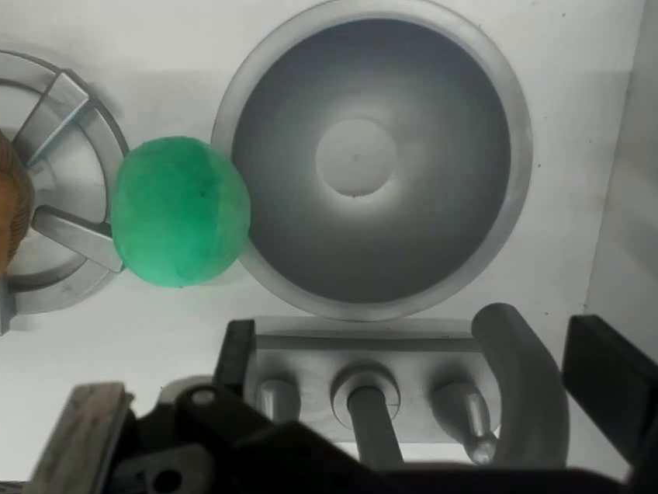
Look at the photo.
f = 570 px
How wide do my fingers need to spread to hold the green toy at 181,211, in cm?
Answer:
6.5
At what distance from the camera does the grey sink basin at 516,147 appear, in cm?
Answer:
30.7
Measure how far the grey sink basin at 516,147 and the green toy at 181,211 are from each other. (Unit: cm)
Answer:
18.2
